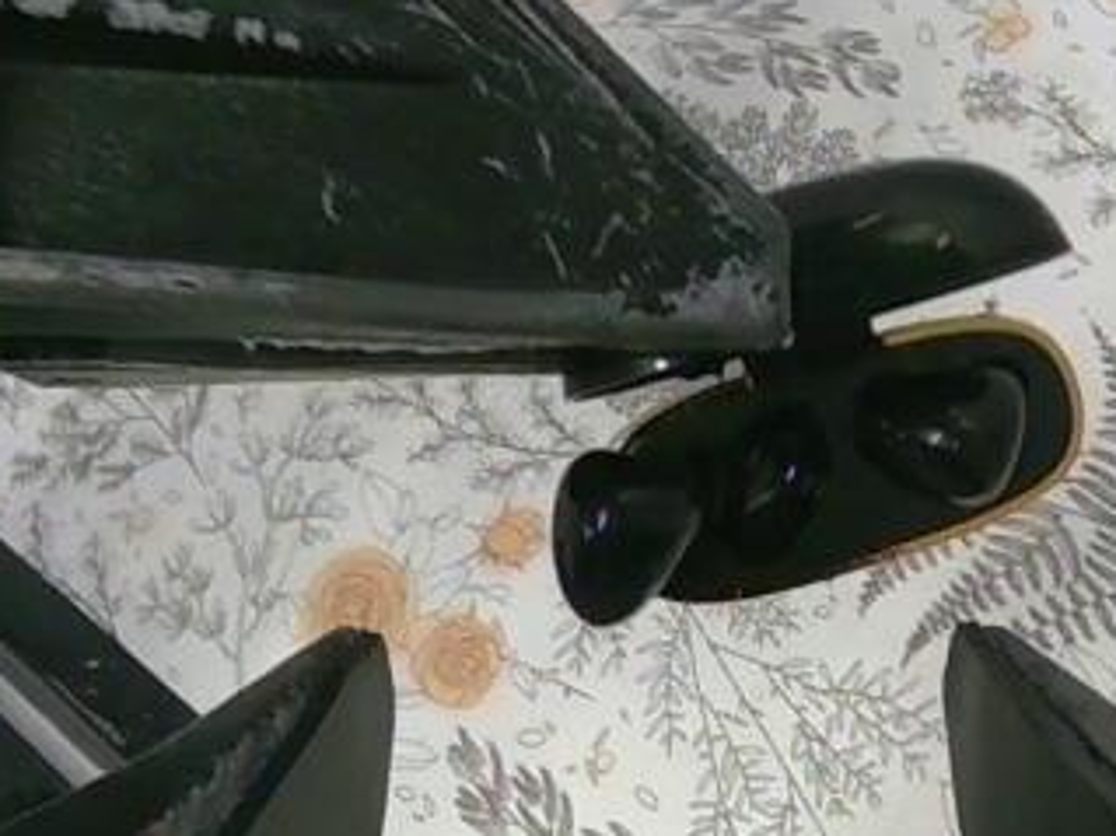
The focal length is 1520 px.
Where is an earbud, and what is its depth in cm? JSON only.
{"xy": [939, 424], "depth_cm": 15.8}
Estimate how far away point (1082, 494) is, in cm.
38.4
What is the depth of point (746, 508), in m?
0.164
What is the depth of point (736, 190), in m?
0.138
